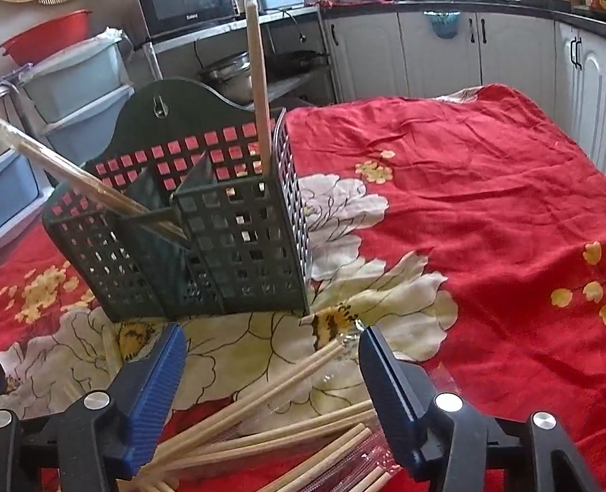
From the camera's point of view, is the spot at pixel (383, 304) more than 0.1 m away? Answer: yes
